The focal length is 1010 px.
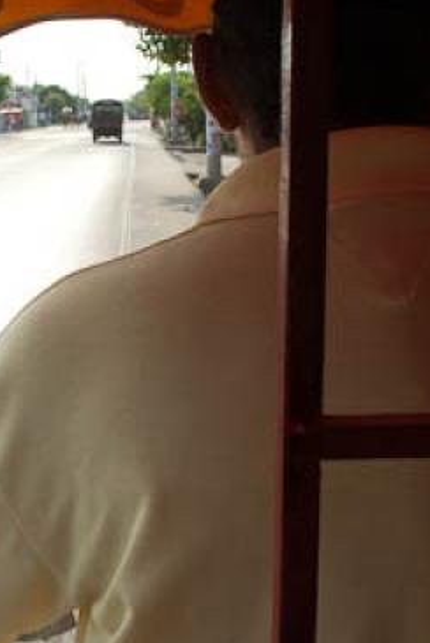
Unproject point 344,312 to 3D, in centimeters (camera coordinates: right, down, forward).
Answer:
(11, -1, 84)

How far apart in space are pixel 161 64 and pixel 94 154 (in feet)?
51.6

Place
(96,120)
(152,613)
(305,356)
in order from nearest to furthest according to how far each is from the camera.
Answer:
(305,356) < (152,613) < (96,120)

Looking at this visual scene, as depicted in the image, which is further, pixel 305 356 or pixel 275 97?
pixel 275 97

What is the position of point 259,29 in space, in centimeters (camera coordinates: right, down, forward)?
(4, -28, 96)

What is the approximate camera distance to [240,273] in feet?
2.88

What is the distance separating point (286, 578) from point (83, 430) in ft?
0.72

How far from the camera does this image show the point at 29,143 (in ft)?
146

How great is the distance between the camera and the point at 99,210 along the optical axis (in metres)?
16.2

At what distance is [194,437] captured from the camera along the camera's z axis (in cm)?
83

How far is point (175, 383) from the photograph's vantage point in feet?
2.75

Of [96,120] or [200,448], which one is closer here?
[200,448]

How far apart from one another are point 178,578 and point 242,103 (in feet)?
1.57

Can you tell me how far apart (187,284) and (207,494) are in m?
0.18

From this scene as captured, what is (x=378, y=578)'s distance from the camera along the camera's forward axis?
0.81 meters

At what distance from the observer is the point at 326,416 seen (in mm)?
746

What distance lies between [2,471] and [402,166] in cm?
44

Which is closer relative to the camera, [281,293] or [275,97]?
[281,293]

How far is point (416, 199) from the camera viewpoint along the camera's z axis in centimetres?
88

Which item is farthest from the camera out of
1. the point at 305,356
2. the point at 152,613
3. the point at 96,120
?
the point at 96,120

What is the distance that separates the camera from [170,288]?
871mm

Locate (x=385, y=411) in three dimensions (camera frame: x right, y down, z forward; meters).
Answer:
(0.14, 0.07, 0.82)

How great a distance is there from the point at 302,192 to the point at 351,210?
0.16 m
